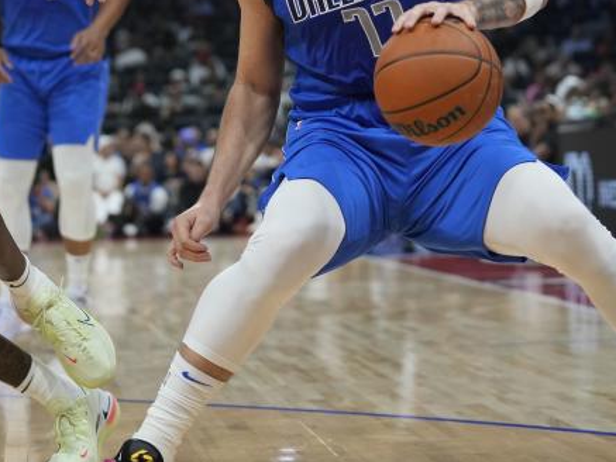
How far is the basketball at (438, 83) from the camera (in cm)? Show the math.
Edge pixels: (373, 83), (503, 83)
True size ≈ 28.8 cm
Size in pixels = 503 - 373 = 130 px
Focal length ≈ 1460 px
Depth = focal length · true size / size in pixels = 1460 · 28.8 / 130 = 323.4 cm
